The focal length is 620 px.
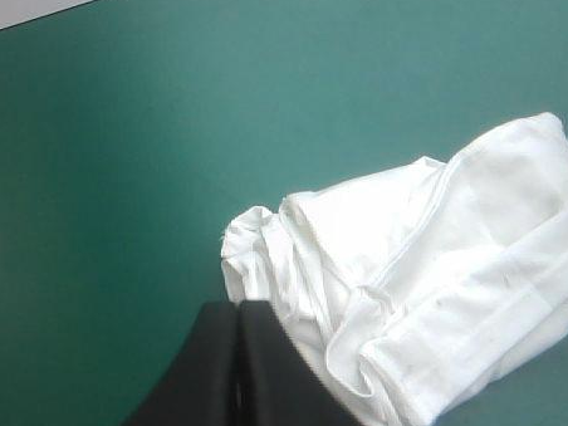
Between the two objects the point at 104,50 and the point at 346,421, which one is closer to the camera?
the point at 346,421

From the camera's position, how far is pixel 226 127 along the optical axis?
477mm

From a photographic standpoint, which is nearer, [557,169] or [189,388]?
[189,388]

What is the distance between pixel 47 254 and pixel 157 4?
230mm

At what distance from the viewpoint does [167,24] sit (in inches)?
20.09

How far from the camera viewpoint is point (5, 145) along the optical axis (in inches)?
19.03

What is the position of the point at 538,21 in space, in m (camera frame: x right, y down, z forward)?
(0.193, -0.147, 0.489)

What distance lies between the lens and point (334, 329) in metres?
0.391

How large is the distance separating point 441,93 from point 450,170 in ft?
0.267

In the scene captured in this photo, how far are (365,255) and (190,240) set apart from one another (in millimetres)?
128

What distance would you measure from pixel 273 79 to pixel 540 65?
0.199 m

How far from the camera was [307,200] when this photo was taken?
1.406ft

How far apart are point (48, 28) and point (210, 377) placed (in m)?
0.507

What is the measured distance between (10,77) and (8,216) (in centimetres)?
12.5

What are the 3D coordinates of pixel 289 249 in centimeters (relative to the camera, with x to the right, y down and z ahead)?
(0.4, 2.4, 41.9)

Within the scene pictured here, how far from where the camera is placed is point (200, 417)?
7.8 centimetres

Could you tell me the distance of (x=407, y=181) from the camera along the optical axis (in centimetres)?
44.5

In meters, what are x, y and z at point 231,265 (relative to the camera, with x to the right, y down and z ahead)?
(-0.035, 0.035, 0.417)

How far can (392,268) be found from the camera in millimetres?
396

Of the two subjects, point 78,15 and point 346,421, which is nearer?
point 346,421

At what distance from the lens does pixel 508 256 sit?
0.413m
